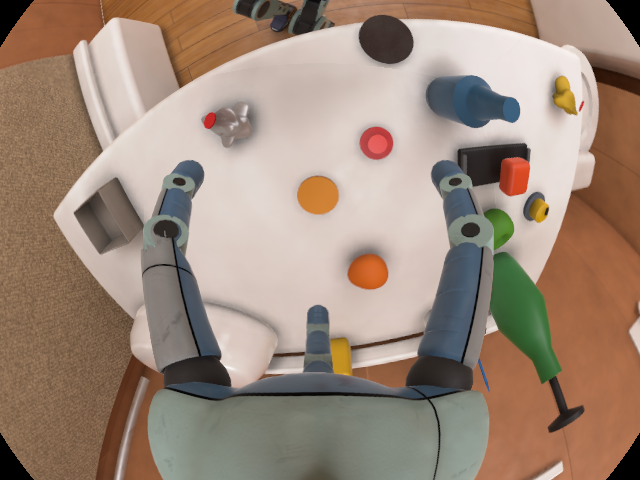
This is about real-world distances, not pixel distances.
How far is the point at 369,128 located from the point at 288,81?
110 millimetres

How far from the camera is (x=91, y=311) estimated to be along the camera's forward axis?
1.595ft

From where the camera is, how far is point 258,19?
44.4 cm

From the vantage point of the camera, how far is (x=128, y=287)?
44.6 cm

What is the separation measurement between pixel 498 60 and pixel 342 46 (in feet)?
0.715

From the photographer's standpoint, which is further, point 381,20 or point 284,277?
point 284,277

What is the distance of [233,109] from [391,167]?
21.1cm

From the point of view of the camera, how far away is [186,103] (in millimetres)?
217

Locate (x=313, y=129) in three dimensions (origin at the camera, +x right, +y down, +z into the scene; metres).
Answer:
(-0.008, -0.132, 0.247)

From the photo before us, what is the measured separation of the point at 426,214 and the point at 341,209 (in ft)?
0.432

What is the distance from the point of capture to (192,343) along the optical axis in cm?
4.6

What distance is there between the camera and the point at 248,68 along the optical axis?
19.9 cm

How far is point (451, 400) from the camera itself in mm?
32

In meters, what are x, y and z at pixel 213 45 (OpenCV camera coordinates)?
(-0.515, -0.941, 0.711)

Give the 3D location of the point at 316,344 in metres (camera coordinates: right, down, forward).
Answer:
(-0.002, 0.070, 0.140)

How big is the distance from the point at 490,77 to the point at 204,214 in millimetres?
464

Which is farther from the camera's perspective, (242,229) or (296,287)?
(296,287)

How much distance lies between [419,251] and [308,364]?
30.0 centimetres

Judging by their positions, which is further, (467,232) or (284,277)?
(284,277)

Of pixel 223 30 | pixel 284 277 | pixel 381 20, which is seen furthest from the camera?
pixel 223 30

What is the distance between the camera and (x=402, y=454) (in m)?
0.019

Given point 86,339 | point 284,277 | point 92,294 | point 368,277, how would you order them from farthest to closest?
1. point 92,294
2. point 86,339
3. point 284,277
4. point 368,277

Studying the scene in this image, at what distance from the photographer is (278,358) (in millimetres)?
574
